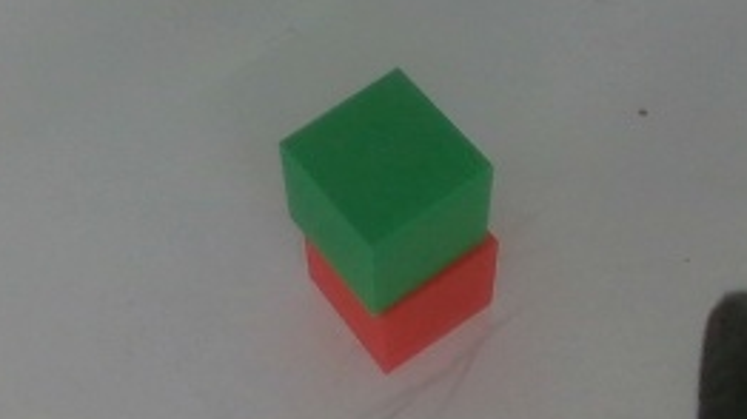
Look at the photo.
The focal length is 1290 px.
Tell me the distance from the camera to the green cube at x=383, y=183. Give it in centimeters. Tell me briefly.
It's 40.6 centimetres away.
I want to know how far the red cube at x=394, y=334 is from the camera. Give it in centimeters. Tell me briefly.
The depth is 45.7 centimetres.
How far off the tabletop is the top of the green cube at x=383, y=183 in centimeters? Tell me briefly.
It reaches 11.2 centimetres.
